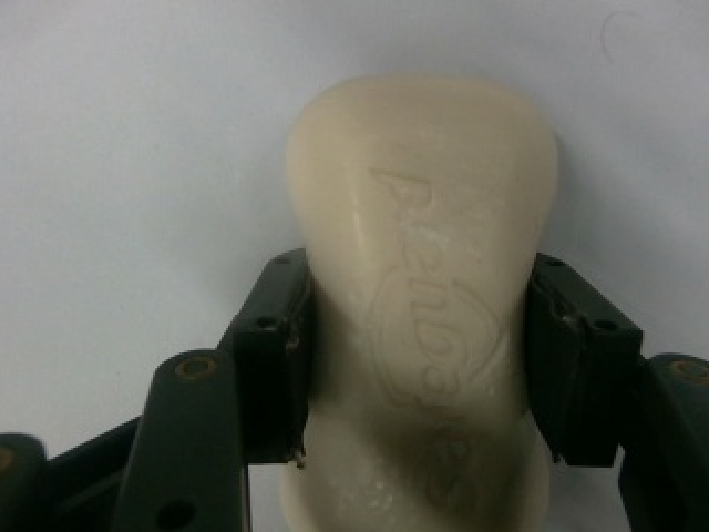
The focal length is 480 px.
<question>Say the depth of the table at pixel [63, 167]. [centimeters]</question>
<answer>11.5</answer>
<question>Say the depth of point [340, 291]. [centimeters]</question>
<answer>7.3</answer>
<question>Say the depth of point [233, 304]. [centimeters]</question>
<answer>11.5</answer>
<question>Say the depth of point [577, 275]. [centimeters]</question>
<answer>8.5</answer>
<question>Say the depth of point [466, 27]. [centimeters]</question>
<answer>11.1</answer>
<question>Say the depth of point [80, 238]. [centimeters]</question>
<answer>11.5</answer>
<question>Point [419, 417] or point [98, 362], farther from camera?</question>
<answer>point [98, 362]</answer>
